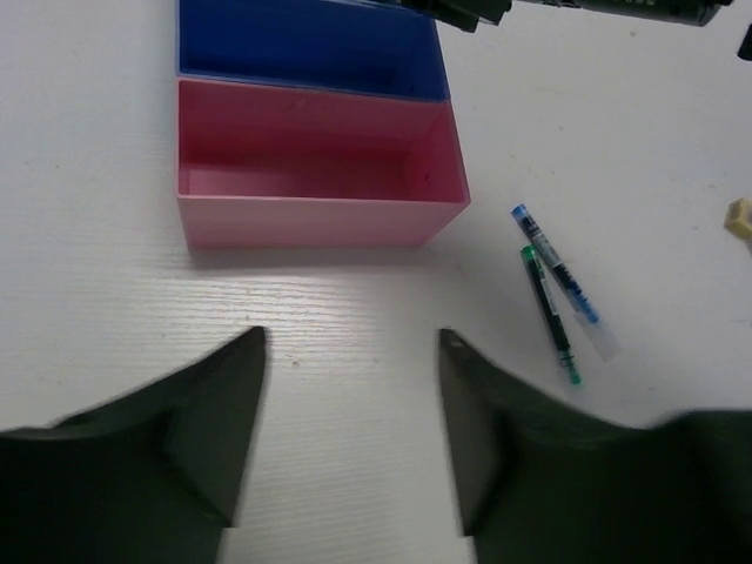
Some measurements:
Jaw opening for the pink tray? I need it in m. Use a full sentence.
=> Side to side, the width of the pink tray is about 0.096 meters.
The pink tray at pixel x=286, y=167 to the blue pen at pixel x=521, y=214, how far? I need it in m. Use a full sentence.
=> Between the pink tray at pixel x=286, y=167 and the blue pen at pixel x=521, y=214, the distance is 0.190 meters.
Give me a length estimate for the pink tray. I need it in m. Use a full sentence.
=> Tip to tip, the pink tray measures about 0.183 meters.
